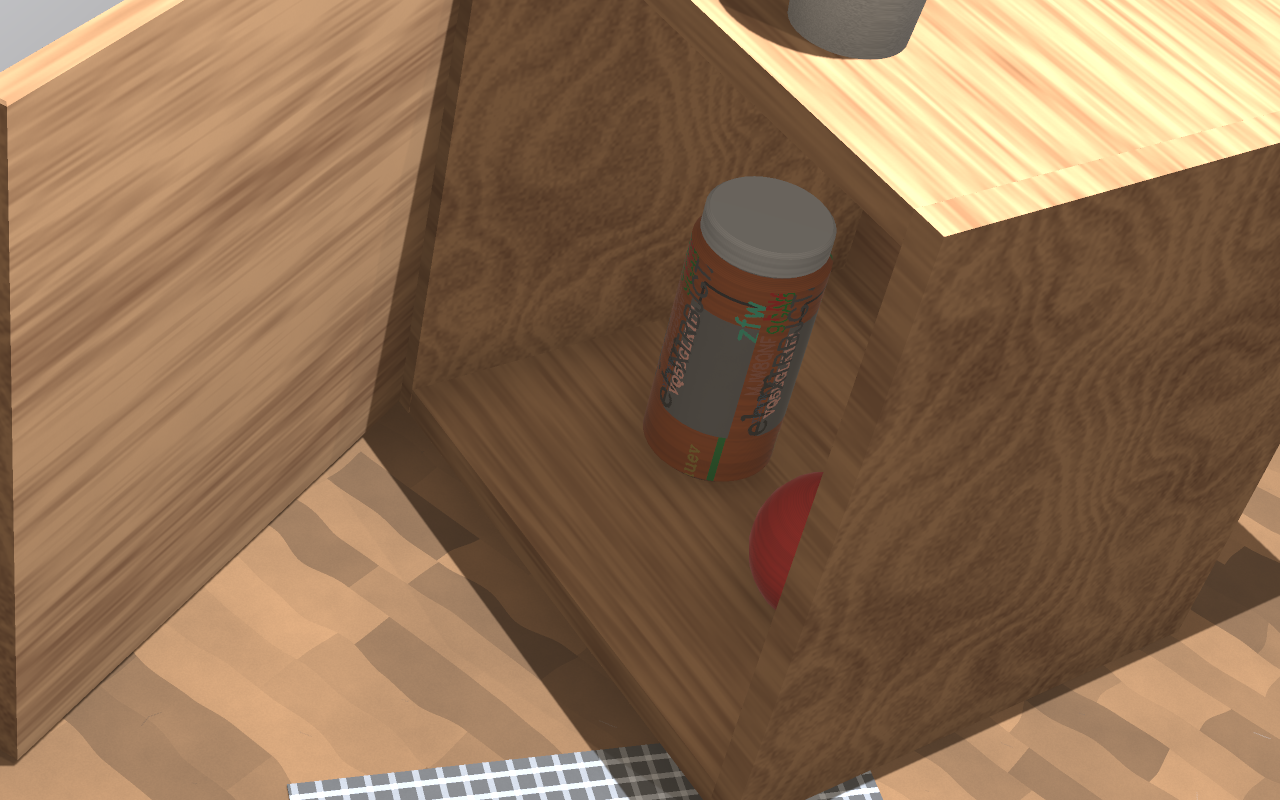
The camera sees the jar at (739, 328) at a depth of 0.97 metres.
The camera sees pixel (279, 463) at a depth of 0.96 metres.
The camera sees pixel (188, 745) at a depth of 0.88 metres.
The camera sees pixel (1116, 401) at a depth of 0.84 metres.
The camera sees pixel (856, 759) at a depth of 0.93 metres.
